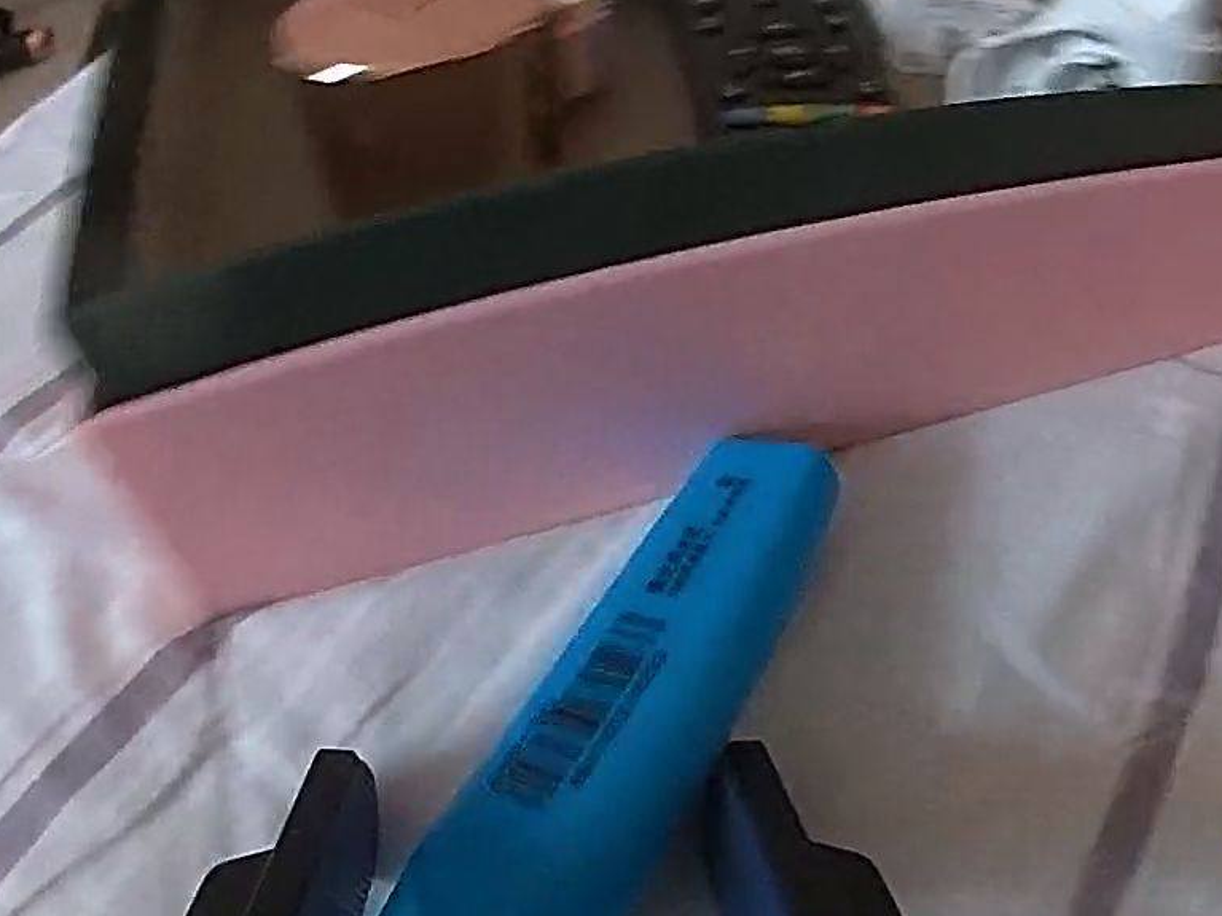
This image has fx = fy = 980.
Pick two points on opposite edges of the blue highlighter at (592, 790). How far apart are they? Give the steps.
Actual size ≈ 2.2 cm
Edge pixels: (501, 736), (670, 836)
Size in pixels = √((670 - 501)² + (836 - 736)²) = 196 px
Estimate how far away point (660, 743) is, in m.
0.11
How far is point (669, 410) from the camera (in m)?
0.13
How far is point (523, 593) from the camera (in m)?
0.14
